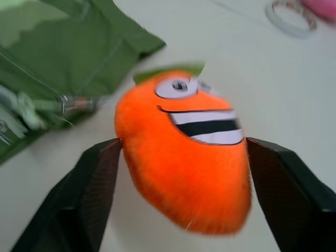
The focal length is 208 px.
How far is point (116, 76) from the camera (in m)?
0.200
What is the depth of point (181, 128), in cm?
9.3
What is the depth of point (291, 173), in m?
0.067
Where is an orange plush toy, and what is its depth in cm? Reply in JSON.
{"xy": [184, 158], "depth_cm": 8.4}
